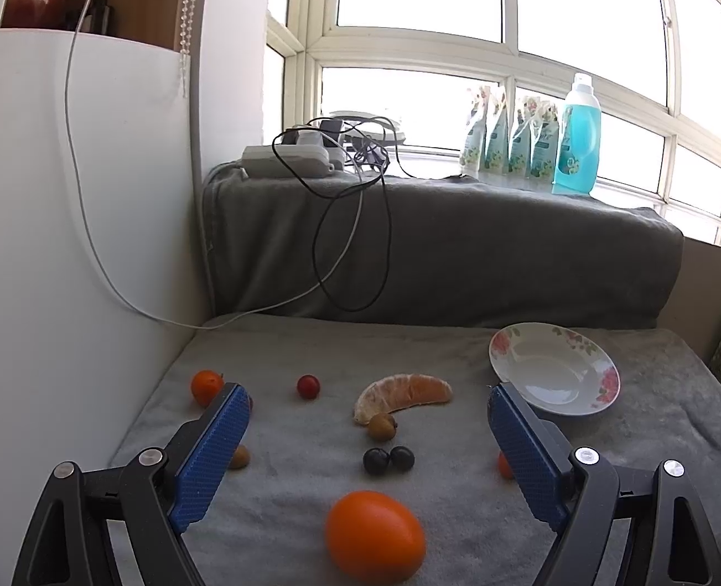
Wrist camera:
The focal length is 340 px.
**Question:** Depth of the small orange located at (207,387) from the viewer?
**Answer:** approx. 317 millimeters

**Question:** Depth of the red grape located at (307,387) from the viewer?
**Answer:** approx. 350 millimeters

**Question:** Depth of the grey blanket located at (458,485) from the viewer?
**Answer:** approx. 256 millimeters

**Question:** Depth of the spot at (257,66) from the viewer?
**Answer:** approx. 555 millimeters

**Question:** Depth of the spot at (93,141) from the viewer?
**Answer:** approx. 215 millimeters

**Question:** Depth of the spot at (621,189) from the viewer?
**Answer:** approx. 1092 millimeters

